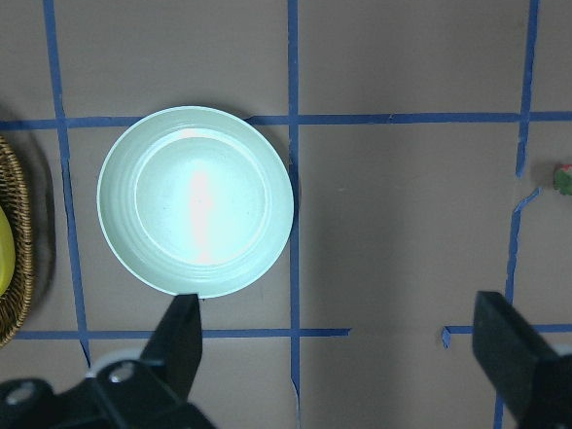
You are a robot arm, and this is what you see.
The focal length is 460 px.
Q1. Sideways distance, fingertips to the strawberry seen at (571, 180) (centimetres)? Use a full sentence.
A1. The left-right offset of the strawberry seen at (571, 180) with respect to the end effector is 25 cm to the right.

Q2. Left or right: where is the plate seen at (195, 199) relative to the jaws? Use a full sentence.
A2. The lateral correction needed for the plate seen at (195, 199) is to the left.

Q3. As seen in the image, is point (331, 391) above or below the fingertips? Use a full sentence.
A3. Point (331, 391) appears below the fingertips in the image.

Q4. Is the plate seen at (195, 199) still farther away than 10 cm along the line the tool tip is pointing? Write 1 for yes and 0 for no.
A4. 1

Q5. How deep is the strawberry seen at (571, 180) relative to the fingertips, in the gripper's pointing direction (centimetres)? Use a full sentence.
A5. The along-axis distance from the fingertips to the strawberry seen at (571, 180) works out to 31 cm.

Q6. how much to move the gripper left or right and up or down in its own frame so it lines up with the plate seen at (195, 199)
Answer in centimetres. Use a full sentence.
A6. Aligning the claw with the plate seen at (195, 199) in the gripper frame takes 13 cm to the left and 3 cm down.

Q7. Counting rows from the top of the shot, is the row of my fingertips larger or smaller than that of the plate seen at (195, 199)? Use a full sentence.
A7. The row number is larger for the fingertips.

